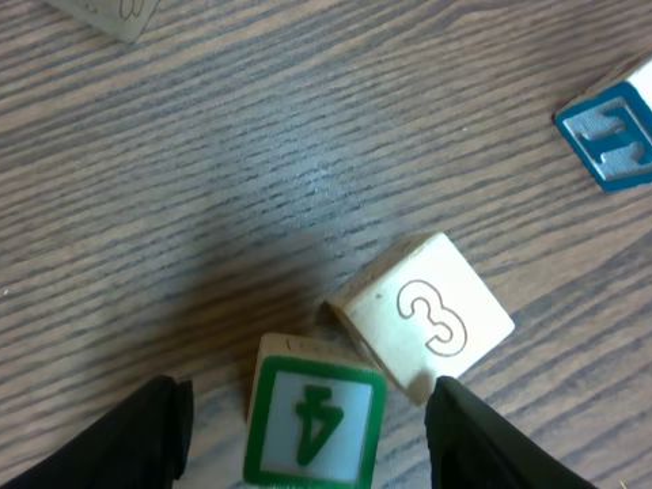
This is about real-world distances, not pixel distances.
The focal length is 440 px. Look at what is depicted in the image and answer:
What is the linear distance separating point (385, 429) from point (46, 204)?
0.389 ft

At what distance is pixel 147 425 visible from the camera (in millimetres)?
79

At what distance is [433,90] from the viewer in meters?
0.138

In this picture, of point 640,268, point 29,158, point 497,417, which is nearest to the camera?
point 497,417

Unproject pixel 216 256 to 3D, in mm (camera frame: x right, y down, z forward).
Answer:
(-32, 3, 127)

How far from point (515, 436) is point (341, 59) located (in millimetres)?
110

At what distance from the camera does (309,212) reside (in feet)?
0.431

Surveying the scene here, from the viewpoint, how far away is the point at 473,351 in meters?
0.105

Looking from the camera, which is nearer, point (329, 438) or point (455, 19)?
point (329, 438)

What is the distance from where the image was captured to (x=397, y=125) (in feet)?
0.446

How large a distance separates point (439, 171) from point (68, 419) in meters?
0.131

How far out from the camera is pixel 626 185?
5.30 inches

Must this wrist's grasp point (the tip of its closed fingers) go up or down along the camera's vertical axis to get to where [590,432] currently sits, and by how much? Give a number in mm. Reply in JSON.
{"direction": "down", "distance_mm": 23}

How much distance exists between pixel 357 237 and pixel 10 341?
0.344 feet

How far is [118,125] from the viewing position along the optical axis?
0.125 metres

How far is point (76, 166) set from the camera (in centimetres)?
12.3

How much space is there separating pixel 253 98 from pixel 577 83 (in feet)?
0.334

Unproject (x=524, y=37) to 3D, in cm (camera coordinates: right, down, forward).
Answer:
(6.2, -6.5, 14.3)

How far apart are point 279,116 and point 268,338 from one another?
6.5 cm

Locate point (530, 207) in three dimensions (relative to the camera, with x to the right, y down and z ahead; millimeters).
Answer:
(62, -11, 140)

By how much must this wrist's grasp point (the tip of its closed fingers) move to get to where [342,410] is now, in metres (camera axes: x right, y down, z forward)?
(0.012, 0.004, 0.005)

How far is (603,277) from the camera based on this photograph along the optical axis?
0.142 m

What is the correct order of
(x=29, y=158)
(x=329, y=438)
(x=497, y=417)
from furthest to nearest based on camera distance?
(x=29, y=158) > (x=329, y=438) > (x=497, y=417)

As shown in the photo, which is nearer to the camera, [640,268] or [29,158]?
[29,158]

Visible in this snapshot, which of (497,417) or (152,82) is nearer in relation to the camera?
(497,417)

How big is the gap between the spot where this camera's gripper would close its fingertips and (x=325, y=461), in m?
0.017

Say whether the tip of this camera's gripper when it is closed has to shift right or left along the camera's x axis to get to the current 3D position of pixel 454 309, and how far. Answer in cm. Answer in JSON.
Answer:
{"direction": "right", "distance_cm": 3.8}
